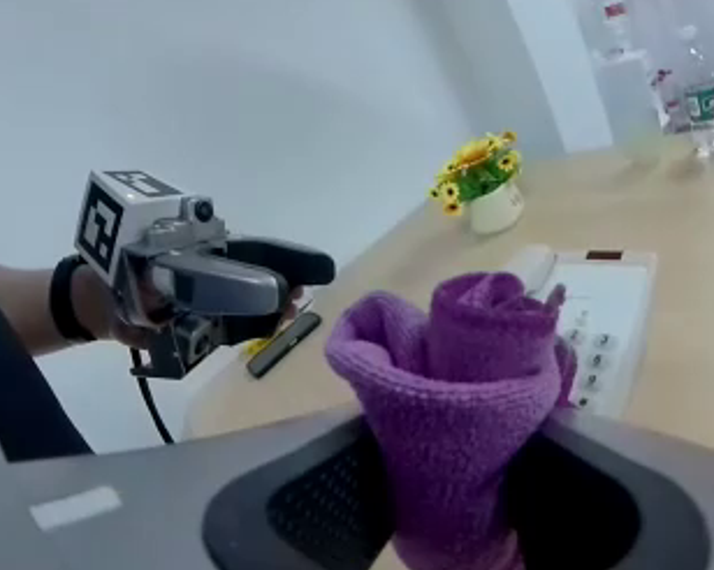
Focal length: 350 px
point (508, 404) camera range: 7.2 centimetres
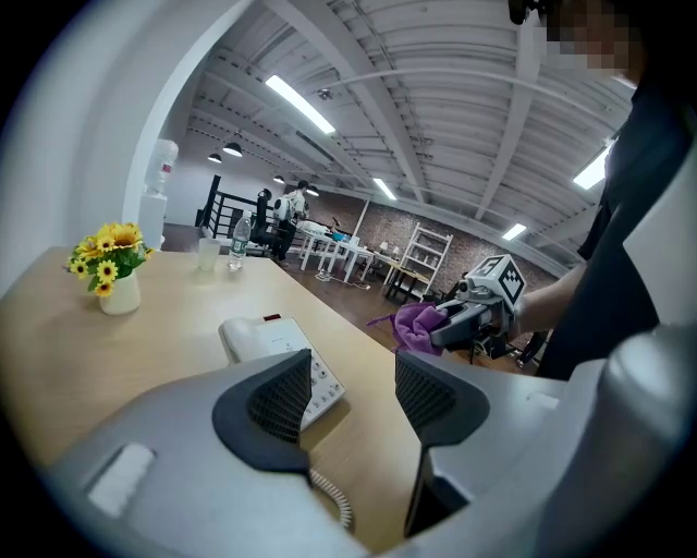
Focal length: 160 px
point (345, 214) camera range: 564.3 centimetres
